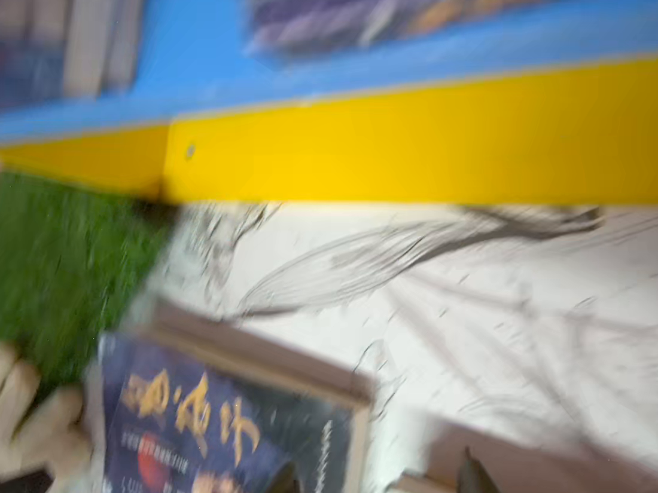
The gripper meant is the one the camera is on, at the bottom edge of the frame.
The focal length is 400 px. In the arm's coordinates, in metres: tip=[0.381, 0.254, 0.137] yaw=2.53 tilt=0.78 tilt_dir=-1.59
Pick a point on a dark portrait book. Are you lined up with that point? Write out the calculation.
Dark portrait book: pixel (210, 420)
Going straight down, the gripper lands at: (494, 398)
Offset right in the image ~ -0.184 m
Offset up in the image ~ -0.025 m
Image right, in the arm's axes = (cos(yaw), sin(yaw)) = (cos(2.53), sin(2.53)) = (-0.819, 0.574)
Image up, in the arm's axes = (-sin(yaw), cos(yaw)) = (-0.574, -0.819)
Move = offset right * image right + offset up * image up = -0.184 * (-0.819, 0.574) + (-0.025) * (-0.574, -0.819) = (0.165, -0.085) m
Target = tip + move = (0.381, 0.254) + (0.165, -0.085) = (0.546, 0.169) m
Distance to move = sqrt(0.165**2 + (-0.085)**2) = 0.186 m
Lined up (within 0.02 m)? 0.186 >= 0.02, so no
